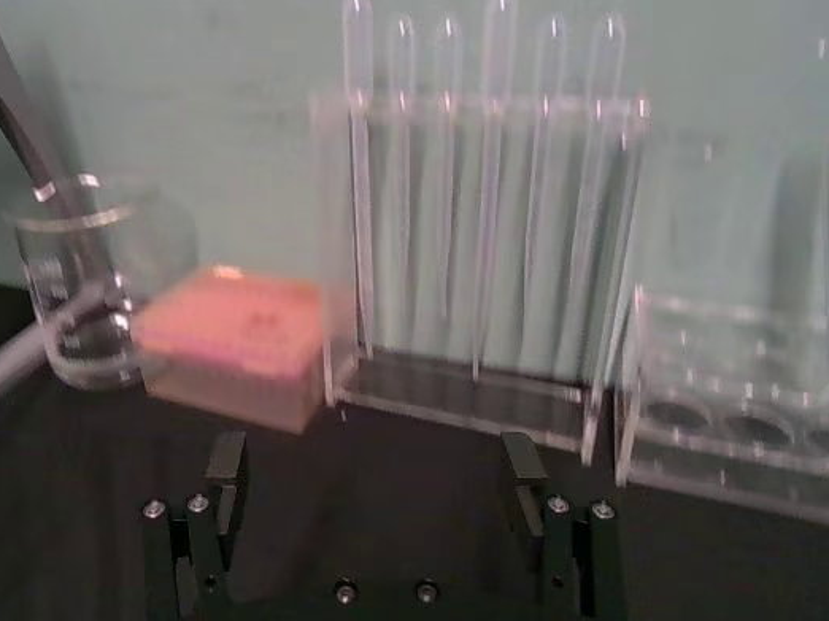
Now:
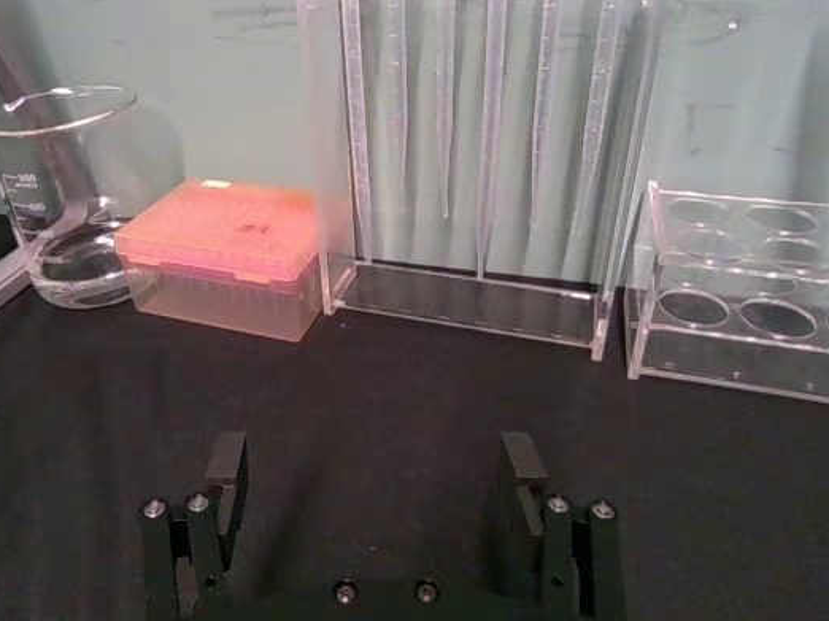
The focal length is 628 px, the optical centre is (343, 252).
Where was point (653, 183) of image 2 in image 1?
[639, 290]
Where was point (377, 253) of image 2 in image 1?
[378, 344]
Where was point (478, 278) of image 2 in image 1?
[474, 373]
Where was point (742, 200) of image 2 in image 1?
[721, 312]
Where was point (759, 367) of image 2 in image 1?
[742, 472]
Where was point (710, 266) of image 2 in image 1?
[692, 373]
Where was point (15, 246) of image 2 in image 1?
[33, 321]
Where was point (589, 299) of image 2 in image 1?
[580, 398]
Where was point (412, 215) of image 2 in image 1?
[412, 309]
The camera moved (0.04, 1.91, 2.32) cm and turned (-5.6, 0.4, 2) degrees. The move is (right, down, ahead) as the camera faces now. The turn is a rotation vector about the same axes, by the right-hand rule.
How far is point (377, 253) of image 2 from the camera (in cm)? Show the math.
Match in image 1: (378, 344)
Lens distortion: small
Corrected for the turn = (378, 344) rotated by (5.6, -0.4, -2) degrees = (375, 281)
Shift in y = 281 - 253 = 28 px
Pixels from centre = 281 - 252 = 29 px
Depth = (focal length × move down - pixels from centre × move ahead) / shift = (628 × 1.91 - 29 × 2.32) / 28 = (1199.48 - 67.28) / 28 = 1132.2 / 28 = 40.4 cm
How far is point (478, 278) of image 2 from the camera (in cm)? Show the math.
Match in image 1: (474, 373)
Lens distortion: small
Corrected for the turn = (474, 373) rotated by (5.6, -0.4, -2) degrees = (471, 306)
Shift in y = 306 - 278 = 28 px
Pixels from centre = 306 - 252 = 54 px
Depth = (focal length × move down - pixels from centre × move ahead) / shift = (628 × 1.91 - 54 × 2.32) / 28 = (1199.48 - 125.28) / 28 = 1074.2 / 28 = 38.4 cm
